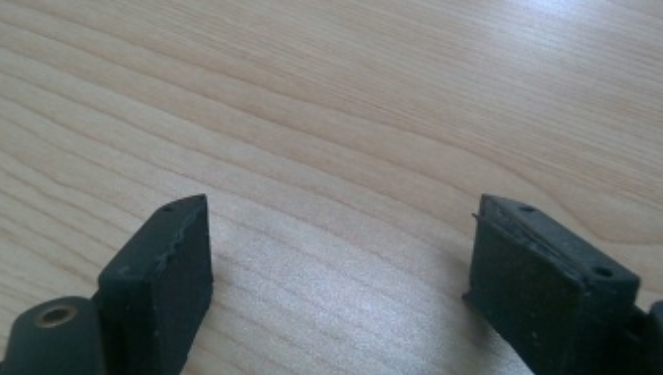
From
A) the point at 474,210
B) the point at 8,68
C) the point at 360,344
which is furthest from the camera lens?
the point at 8,68

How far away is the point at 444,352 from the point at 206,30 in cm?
13.0

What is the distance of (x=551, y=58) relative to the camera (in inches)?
5.99

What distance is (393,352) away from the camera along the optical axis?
98 mm

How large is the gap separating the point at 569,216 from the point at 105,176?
130 mm

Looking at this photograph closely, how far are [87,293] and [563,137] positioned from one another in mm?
140

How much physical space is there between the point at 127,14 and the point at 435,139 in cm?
12.0

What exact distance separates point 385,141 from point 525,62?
0.06m

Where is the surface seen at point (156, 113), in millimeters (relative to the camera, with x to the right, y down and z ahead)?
(-55, -23, 132)

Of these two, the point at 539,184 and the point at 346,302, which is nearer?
the point at 346,302

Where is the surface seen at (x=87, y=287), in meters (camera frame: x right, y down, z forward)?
(-0.061, 0.025, 0.102)

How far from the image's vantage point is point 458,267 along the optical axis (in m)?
0.11

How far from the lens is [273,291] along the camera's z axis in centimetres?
10.4

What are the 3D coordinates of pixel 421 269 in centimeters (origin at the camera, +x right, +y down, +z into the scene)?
(2.2, 2.1, 10.9)

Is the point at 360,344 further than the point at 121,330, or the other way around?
the point at 360,344

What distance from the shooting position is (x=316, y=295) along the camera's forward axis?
0.10m

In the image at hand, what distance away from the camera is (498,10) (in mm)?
165

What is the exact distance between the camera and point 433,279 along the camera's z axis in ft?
0.35

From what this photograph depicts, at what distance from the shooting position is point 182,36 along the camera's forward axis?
0.495 feet

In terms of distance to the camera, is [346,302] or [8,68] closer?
[346,302]

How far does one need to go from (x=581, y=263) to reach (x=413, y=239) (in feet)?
0.17

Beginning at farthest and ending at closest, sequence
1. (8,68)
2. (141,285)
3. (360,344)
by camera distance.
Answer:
(8,68) > (360,344) > (141,285)

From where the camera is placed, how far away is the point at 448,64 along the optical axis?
0.15 meters
